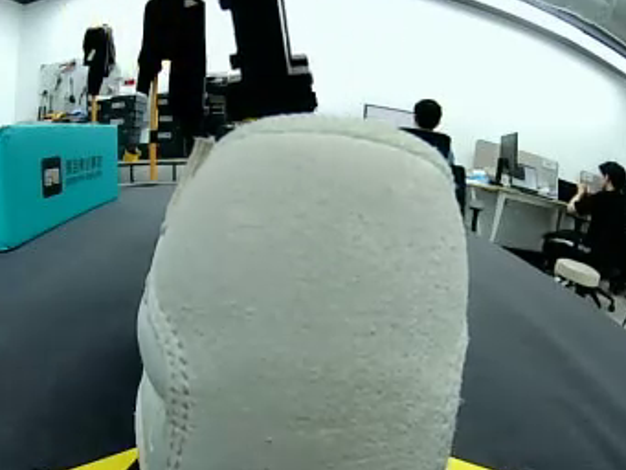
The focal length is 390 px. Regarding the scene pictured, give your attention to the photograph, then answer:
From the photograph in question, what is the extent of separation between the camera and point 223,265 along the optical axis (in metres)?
0.06

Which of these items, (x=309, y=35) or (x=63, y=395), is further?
(x=309, y=35)

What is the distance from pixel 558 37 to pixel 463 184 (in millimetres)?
2803

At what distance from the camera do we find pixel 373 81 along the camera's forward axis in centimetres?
314.5

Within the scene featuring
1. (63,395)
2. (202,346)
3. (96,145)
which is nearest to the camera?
(202,346)

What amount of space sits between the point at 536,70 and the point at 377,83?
5.818 ft

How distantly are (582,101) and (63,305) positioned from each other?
15.447ft

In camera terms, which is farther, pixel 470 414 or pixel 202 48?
pixel 202 48

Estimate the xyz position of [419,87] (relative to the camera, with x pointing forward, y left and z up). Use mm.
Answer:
(3196, -944, 1338)

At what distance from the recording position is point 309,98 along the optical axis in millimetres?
188

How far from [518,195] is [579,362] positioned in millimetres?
3169

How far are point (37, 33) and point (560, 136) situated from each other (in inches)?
207.72

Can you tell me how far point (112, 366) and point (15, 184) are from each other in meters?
0.35

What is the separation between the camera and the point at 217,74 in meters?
2.77

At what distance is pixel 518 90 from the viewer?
3284mm

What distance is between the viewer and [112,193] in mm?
706

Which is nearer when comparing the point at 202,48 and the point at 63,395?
the point at 63,395

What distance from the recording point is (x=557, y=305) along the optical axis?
0.34 metres

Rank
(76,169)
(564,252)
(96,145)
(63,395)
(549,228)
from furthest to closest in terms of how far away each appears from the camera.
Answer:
(549,228)
(564,252)
(96,145)
(76,169)
(63,395)

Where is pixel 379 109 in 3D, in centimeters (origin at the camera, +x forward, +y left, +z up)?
(311.1, -55.5, 106.5)

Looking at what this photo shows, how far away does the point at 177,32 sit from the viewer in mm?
1939

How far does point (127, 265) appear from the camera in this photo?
343mm

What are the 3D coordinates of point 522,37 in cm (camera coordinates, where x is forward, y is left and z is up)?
(315.3, -210.8, 209.2)
